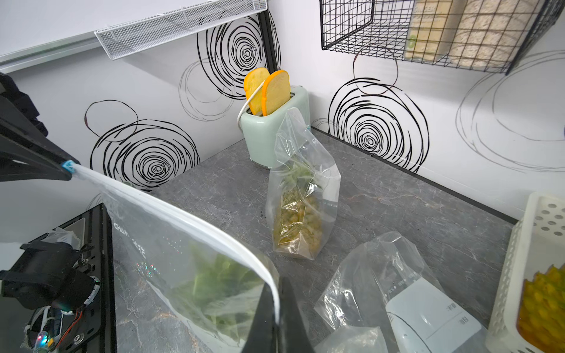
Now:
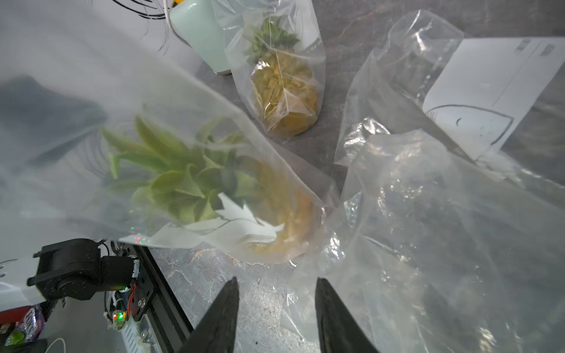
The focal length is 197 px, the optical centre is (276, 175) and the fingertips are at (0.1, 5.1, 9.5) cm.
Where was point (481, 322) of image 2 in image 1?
out of view
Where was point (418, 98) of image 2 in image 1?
[385, 297]
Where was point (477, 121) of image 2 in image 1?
[415, 344]
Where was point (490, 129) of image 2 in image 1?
out of view
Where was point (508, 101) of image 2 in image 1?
[434, 342]
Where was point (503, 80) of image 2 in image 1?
[436, 325]
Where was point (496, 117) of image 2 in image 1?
[426, 350]
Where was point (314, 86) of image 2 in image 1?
[320, 237]
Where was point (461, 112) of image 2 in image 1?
[408, 330]
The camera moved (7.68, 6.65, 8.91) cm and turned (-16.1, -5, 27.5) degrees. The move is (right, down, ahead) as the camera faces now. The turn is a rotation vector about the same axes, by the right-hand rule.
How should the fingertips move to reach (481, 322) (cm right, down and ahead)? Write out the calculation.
Match in image 1: out of view, so can't triangulate
Estimated depth: about 16.9 cm
Right of the camera: about 17.6 cm
Down from the camera: about 11.8 cm
From the fingertips = (right, down, depth) - fingertips = (17.6, 11.8, 16.9) - (0.1, 5.1, 9.5) = (17.5, 6.7, 7.4) cm
Would closing now pinch that exact spot? no
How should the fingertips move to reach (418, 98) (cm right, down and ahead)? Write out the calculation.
Match in image 1: (385, 297)
Lens distortion: small, but non-square pixels can throw off triangulation
Estimated depth: about 21.4 cm
Right of the camera: about 15.5 cm
Down from the camera: about -7.8 cm
From the fingertips = (right, down, depth) - fingertips = (15.5, -7.8, 21.4) - (0.1, 5.1, 9.5) = (15.4, -12.9, 11.9) cm
Would closing now pinch that exact spot? no
